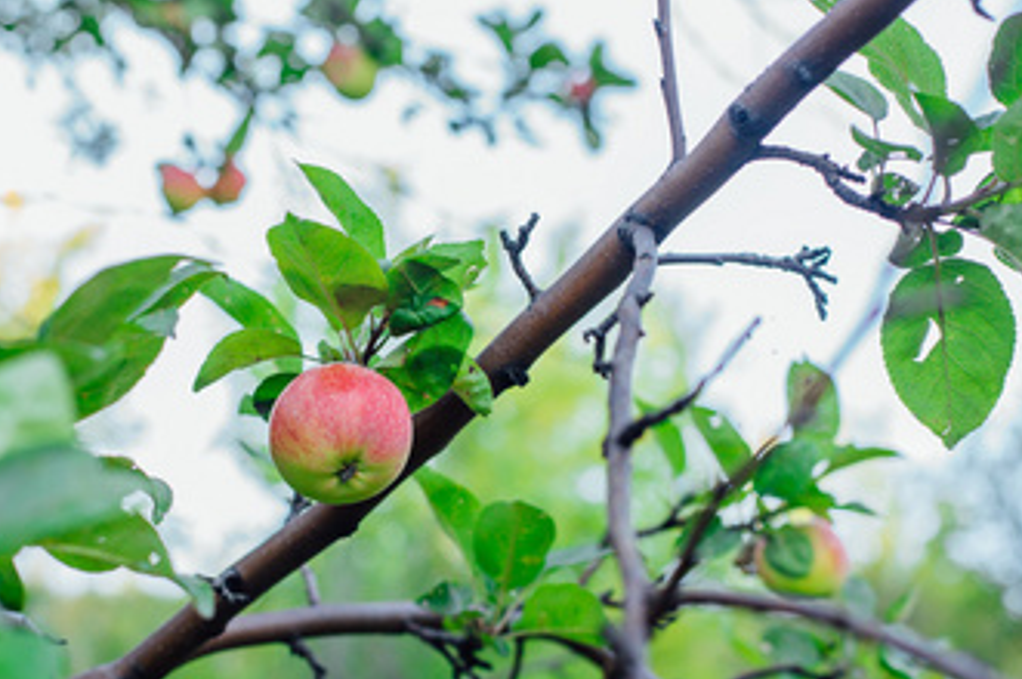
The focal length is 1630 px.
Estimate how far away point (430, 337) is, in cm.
70.1
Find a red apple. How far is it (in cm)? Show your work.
Pixel: (341, 433)
Endpoints: (279, 470), (402, 399)
Size in the image = sqrt((402 - 279)^2 + (470 - 399)^2) = 142 px
Actual size ≈ 6.1 cm
Distance from the camera = focal length * actual size / size in the image = 1630 * 6.1 / 142 = 70.0 cm
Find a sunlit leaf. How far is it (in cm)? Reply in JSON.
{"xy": [4, 412], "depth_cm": 47.0}
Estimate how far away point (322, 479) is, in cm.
71.2
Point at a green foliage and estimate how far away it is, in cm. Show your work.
Pixel: (949, 344)
Endpoints: (949, 260), (949, 445)
Size in the image = 445 - 260 = 185 px
Actual size ≈ 8.6 cm
Distance from the camera = focal length * actual size / size in the image = 1630 * 8.6 / 185 = 75.8 cm
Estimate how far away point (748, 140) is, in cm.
63.5
